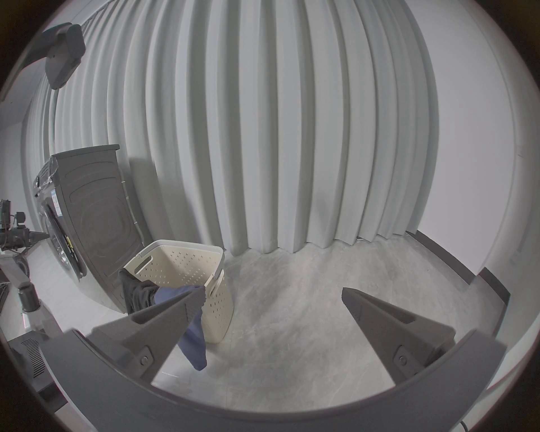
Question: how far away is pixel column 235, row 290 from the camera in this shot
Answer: 28.8 inches

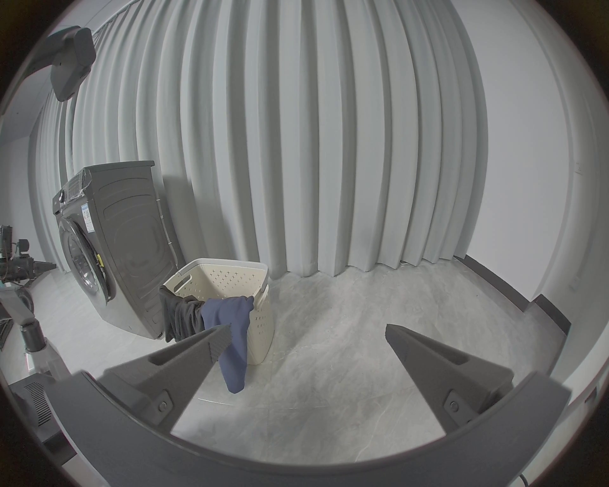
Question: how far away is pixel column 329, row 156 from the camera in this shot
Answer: 32.3 inches

